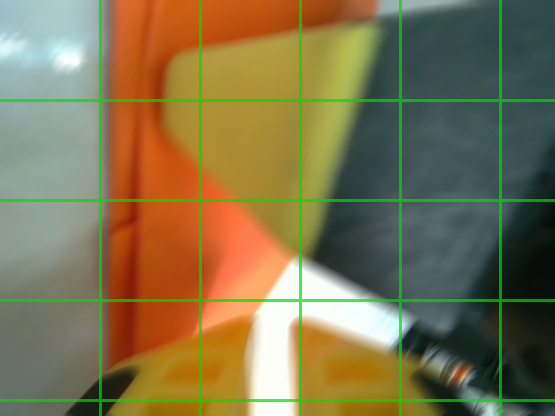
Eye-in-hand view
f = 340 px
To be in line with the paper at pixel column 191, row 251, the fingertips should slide 2.2 centimeters left.
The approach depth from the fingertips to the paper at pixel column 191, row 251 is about 0.8 centimeters.
